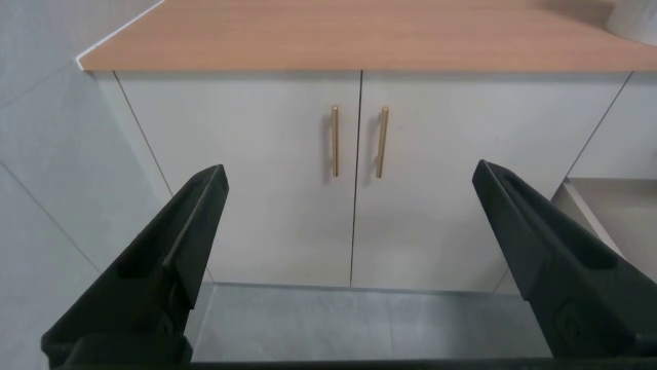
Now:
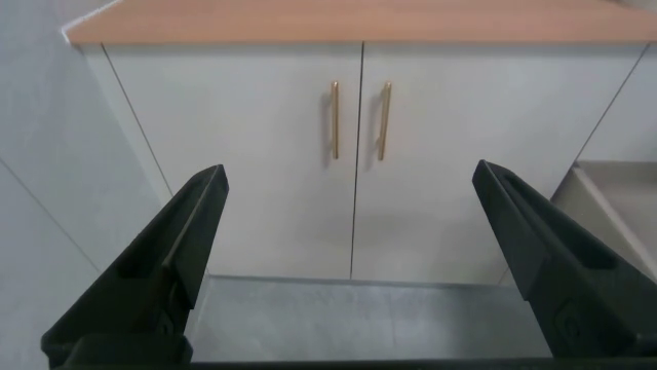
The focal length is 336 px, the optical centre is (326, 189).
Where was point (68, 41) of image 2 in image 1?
[82, 69]
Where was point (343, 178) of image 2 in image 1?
[343, 192]
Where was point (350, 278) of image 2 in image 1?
[350, 284]
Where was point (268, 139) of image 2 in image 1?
[271, 156]
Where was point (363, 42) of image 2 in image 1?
[362, 71]
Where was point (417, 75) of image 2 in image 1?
[413, 99]
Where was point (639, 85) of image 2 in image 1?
[624, 109]
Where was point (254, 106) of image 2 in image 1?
[257, 126]
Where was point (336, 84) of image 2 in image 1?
[336, 109]
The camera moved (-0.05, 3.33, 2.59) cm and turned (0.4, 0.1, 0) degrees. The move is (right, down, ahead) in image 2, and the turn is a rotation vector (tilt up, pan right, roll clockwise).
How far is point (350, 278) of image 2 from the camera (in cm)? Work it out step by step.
In image 1: (350, 284)
Lens distortion: small
Corrected for the turn = (350, 284) rotated by (-0.4, -0.1, 0) degrees = (349, 287)
Shift in y = 287 - 278 = 9 px, too small to triangulate
Depth ≈ 91.8 cm
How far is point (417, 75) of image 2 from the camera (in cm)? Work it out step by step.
In image 1: (413, 99)
Lens distortion: small
Corrected for the turn = (413, 99) rotated by (-0.4, -0.1, 0) degrees = (412, 102)
Shift in y = 102 - 75 = 27 px
Pixels from centre = 102 - 189 = -87 px
Depth = (focal length × move down - pixels from centre × move ahead) / shift = (336 × 3.33 - (-87) × 2.59) / 27 = (1118.88 - (-225.33)) / 27 = 1344.21 / 27 = 49.8 cm
